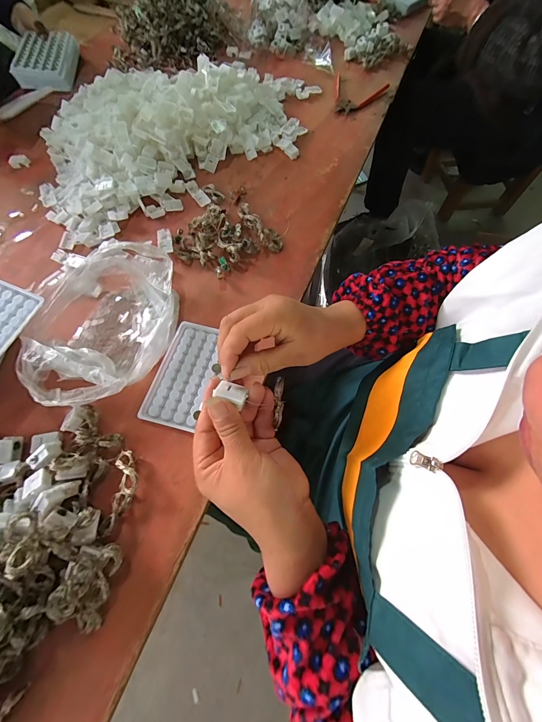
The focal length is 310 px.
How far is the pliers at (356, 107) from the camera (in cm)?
65.0
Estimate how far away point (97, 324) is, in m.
0.36
